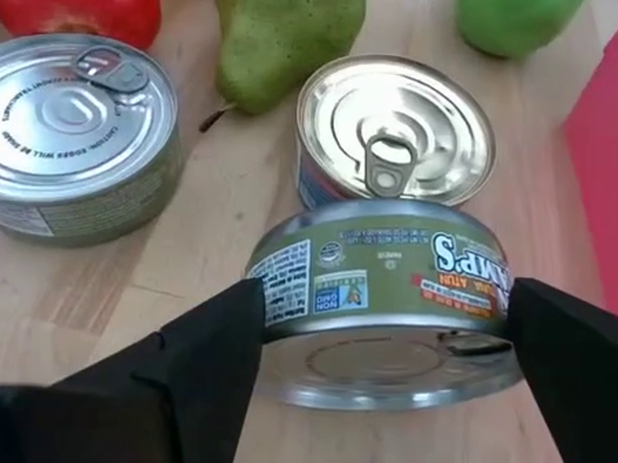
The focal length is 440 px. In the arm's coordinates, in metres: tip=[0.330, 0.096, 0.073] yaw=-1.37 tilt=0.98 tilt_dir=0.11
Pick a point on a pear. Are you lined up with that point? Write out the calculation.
Pear: at (291, 10)
Spot straight below the gripper: (386, 294)
Error right in the picture ≈ -0.033 m
Error up in the picture ≈ 0.147 m
Picture right, in the arm's axes = (cos(yaw), sin(yaw)) = (cos(-1.37), sin(-1.37)) = (0.199, -0.980)
Picture up, in the arm's axes = (-sin(yaw), cos(yaw)) = (0.980, 0.199)
Move = error right × picture right + error up × picture up = -0.033 × (0.199, -0.980) + 0.147 × (0.980, 0.199) = (0.137, 0.062) m
New position = tip + move = (0.330, 0.096) + (0.137, 0.062) = (0.467, 0.158) m
Length of the move = √(0.137² + 0.062²) = 0.150 m
Lined up (within 0.02 m)? 0.150 ≥ 0.02, so no
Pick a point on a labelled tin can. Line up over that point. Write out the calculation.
Labelled tin can: at (396, 138)
Spot straight below the gripper: (386, 294)
Error right in the picture ≈ 0.015 m
Error up in the picture ≈ 0.085 m
Picture right, in the arm's axes = (cos(yaw), sin(yaw)) = (cos(-1.37), sin(-1.37)) = (0.199, -0.980)
Picture up, in the arm's axes = (-sin(yaw), cos(yaw)) = (0.980, 0.199)
Move = error right × picture right + error up × picture up = 0.015 × (0.199, -0.980) + 0.085 × (0.980, 0.199) = (0.086, 0.002) m
New position = tip + move = (0.330, 0.096) + (0.086, 0.002) = (0.416, 0.098) m
Length of the move = √(0.086² + 0.002²) = 0.086 m
Already lined up (within 0.02 m)? 0.086 ≥ 0.02, so no
